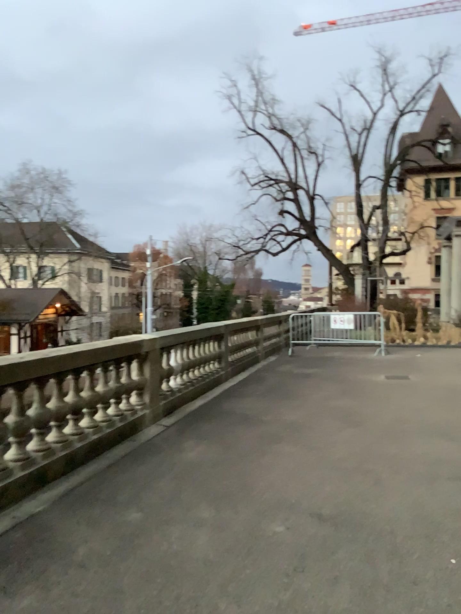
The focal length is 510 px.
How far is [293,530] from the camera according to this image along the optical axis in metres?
3.27

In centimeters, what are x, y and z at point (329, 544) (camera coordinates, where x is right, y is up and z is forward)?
(60, -147, 305)

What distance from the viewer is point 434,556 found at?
2.88 m

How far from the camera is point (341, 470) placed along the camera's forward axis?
4340 mm

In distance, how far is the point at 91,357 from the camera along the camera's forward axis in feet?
15.8

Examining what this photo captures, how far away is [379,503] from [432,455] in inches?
50.0

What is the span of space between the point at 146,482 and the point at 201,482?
0.45 meters

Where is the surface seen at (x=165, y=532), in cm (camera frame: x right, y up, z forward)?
(-41, -149, 327)

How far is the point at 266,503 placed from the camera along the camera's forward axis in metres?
3.69

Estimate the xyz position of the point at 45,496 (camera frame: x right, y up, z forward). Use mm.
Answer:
(-1376, -1470, 3805)

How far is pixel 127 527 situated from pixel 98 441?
1.61m

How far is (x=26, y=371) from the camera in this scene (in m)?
3.95

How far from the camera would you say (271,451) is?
16.2 ft

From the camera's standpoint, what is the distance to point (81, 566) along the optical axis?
9.40 ft

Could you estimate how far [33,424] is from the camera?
4117 mm
